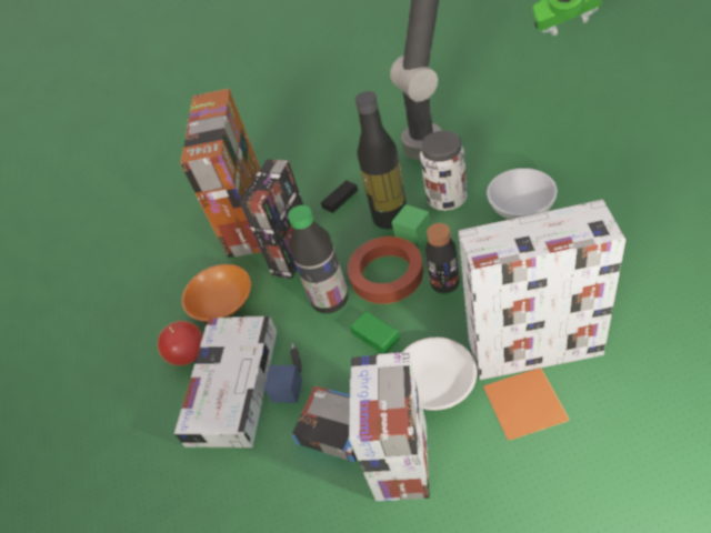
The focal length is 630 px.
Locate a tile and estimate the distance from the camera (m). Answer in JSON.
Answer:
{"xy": [526, 403], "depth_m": 0.780}

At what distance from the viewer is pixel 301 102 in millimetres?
1309

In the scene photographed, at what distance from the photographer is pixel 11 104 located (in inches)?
60.60

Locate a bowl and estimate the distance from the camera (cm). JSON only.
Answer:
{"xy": [441, 372], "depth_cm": 82.9}

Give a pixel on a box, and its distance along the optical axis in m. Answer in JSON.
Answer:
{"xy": [540, 288], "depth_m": 0.689}

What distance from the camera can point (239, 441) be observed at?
803 mm

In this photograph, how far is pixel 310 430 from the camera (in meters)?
0.782

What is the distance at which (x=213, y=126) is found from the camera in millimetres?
945

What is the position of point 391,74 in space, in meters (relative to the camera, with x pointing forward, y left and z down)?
(1.038, -0.059, -0.314)

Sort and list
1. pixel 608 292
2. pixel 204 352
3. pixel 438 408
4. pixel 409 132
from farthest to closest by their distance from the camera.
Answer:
pixel 409 132, pixel 204 352, pixel 438 408, pixel 608 292

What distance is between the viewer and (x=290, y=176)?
3.070 feet

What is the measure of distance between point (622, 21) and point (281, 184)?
2.735ft

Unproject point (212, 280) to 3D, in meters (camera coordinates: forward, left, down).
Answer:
(1.005, 0.226, 0.022)

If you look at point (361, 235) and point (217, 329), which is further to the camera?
point (361, 235)

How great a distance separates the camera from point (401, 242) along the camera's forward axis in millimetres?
966

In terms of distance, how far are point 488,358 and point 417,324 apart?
5.43 inches

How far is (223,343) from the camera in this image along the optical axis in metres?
0.885

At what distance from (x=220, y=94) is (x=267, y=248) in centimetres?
26.1

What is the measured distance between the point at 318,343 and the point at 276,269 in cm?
15.2

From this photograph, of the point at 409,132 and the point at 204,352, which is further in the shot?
the point at 409,132
